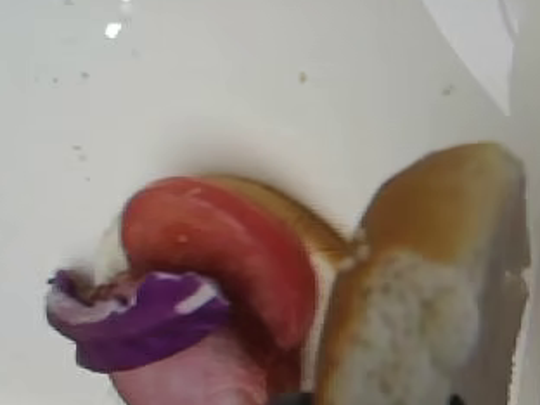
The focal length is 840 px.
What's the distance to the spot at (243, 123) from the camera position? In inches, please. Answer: 9.0 in from the camera.
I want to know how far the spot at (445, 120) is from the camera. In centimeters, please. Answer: Its depth is about 20.4 cm.
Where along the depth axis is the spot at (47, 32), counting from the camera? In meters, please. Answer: 0.245 m.
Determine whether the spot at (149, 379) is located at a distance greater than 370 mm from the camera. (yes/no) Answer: No
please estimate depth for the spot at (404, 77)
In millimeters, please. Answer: Close to 204 mm.
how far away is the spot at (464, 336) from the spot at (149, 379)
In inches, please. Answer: Close to 6.5 in.
